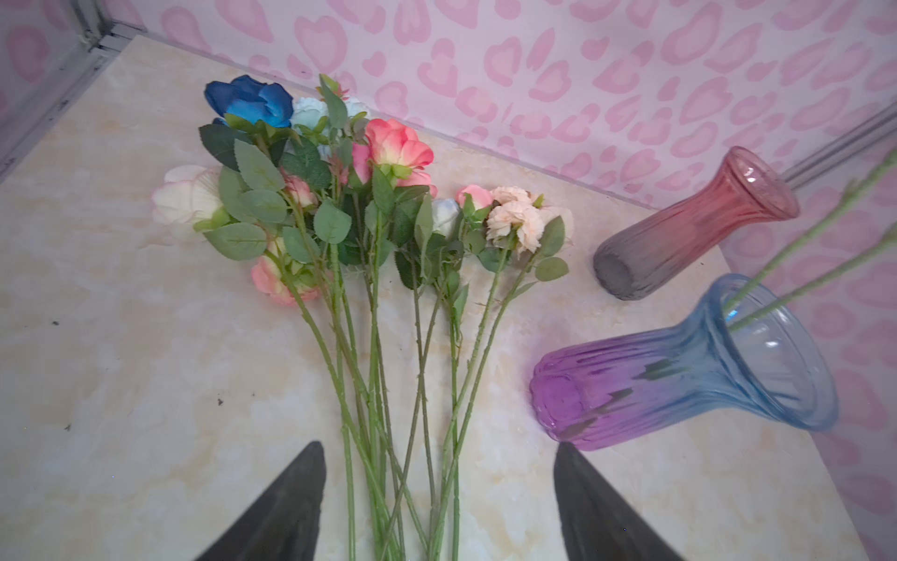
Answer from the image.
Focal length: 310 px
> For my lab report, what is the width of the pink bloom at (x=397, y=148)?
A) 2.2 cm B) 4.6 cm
B) 4.6 cm
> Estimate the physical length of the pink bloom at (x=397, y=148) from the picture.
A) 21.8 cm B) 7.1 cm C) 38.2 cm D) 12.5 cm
B) 7.1 cm
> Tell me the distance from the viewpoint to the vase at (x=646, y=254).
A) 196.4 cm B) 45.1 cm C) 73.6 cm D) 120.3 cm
B) 45.1 cm
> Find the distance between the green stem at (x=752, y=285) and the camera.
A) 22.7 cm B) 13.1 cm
A) 22.7 cm
